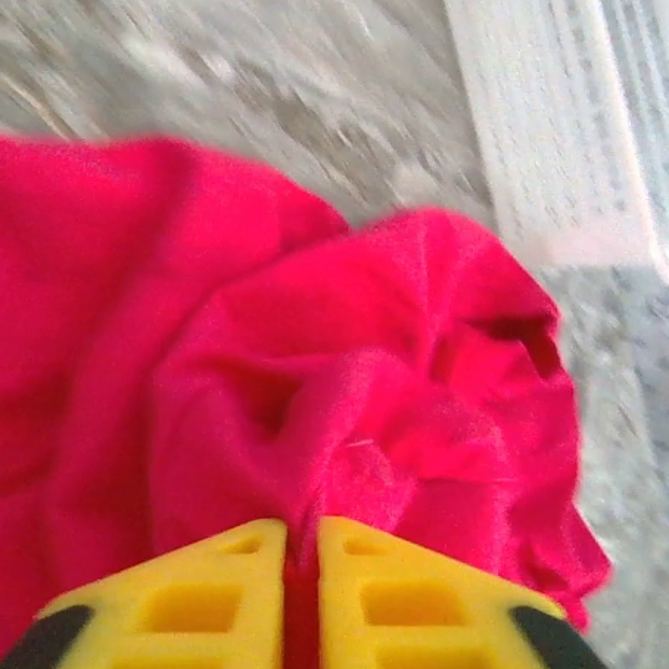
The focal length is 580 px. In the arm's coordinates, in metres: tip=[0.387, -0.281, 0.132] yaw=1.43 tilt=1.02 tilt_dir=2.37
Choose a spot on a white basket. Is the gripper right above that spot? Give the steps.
White basket: pixel (588, 121)
Going straight down, the gripper lands at: (60, 535)
Offset right in the image ≈ 0.249 m
Offset up in the image ≈ 0.225 m
Image right, in the arm's axes = (cos(yaw), sin(yaw)) = (cos(1.43), sin(1.43)) = (0.140, 0.990)
Image up, in the arm's axes = (-sin(yaw), cos(yaw)) = (-0.990, 0.140)
Move = offset right × image right + offset up × image up = 0.249 × (0.140, 0.990) + 0.225 × (-0.990, 0.140) = (-0.188, 0.278) m
Target = tip + move = (0.387, -0.281) + (-0.188, 0.278) = (0.199, -0.003) m
Length of the move = √((-0.188)² + 0.278²) = 0.336 m
Lined up (within 0.02 m)? 0.336 ≥ 0.02, so no
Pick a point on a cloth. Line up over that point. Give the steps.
Cloth: pixel (97, 357)
Going straight down, the gripper lands at: (60, 535)
Offset right in the image ≈ 0.003 m
Offset up in the image ≈ 0.051 m
Image right, in the arm's axes = (cos(yaw), sin(yaw)) = (cos(1.43), sin(1.43)) = (0.140, 0.990)
Image up, in the arm's axes = (-sin(yaw), cos(yaw)) = (-0.990, 0.140)
Move = offset right × image right + offset up × image up = 0.003 × (0.140, 0.990) + 0.051 × (-0.990, 0.140) = (-0.050, 0.010) m
Target = tip + move = (0.387, -0.281) + (-0.050, 0.010) = (0.337, -0.271) m
Length of the move = √((-0.050)² + 0.010²) = 0.051 m
Lined up already (within 0.02 m)? 0.051 ≥ 0.02, so no
